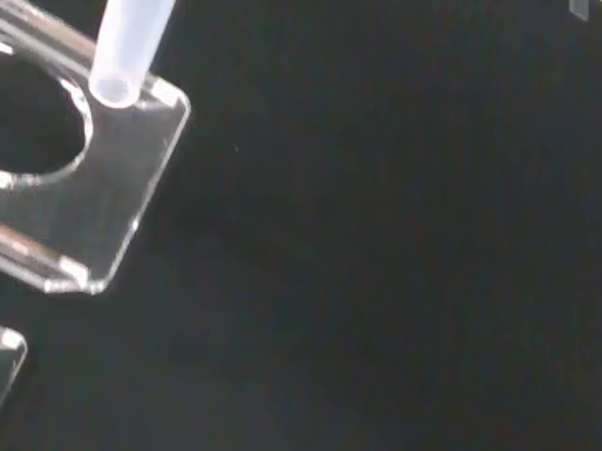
Which of the surface at column 563, row 20 and the surface at column 231, row 334 is the camera farther from?
=> the surface at column 563, row 20
Work out how far the surface at column 554, row 68 is from the camera's viewpoint. Measure in inches.
=> 30.1 in
Give me the range from the camera to the surface at column 284, row 25. Measure in inches.
=> 25.0 in
How far off is the surface at column 284, row 25 from the surface at column 186, row 287? Measure in inches.
=> 8.5 in
